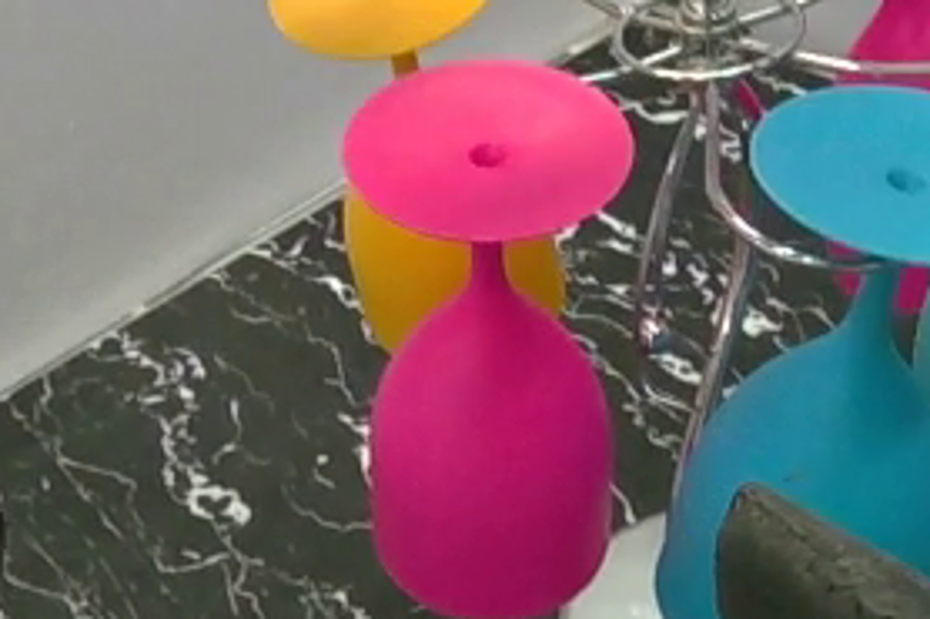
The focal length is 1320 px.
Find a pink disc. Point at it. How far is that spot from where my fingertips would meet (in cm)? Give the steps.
Where the fingertips would meet: at (351, 498), depth ≈ 14.9 cm
Pink disc: at (493, 152), depth ≈ 34.6 cm
Forward = object depth − fingertip depth = 34.6 − 14.9 = 19.7 cm
Right of the fingertips ≈ 3.5 cm
Down from the fingertips ≈ -6.6 cm
Straight-line distance = √(forward² + right² + down²) = √(19.7² + 3.5² + (-6.6)²) = 21.1 cm
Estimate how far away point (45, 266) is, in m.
0.84
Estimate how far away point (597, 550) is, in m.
0.43
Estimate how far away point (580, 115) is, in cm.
34.6
